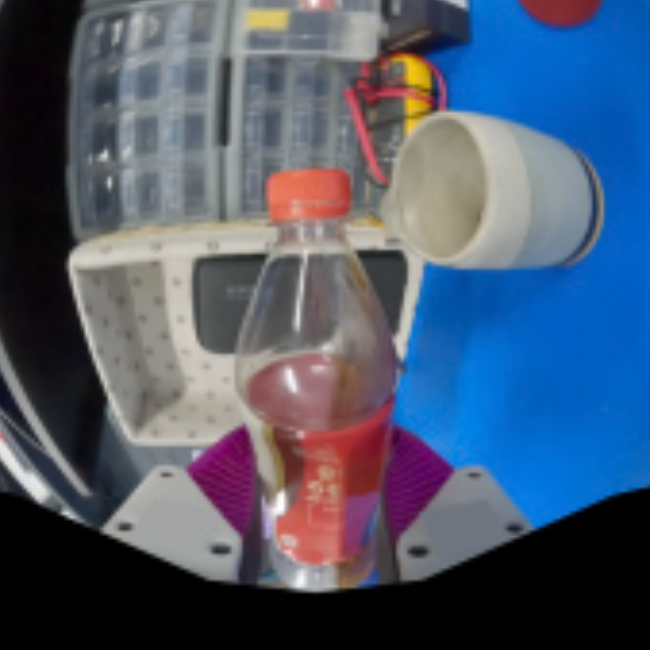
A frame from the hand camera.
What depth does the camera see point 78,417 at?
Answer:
The depth is 37.1 cm.
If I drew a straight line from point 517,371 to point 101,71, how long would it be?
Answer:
I get 47.9 cm.
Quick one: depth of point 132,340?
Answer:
35.8 cm from the camera.
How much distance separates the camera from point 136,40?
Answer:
20.2 cm.
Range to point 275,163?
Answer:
It's roughly 32.6 cm from the lens.
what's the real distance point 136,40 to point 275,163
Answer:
I get 21.9 cm.
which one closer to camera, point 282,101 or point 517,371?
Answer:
Point 517,371 is closer to the camera.
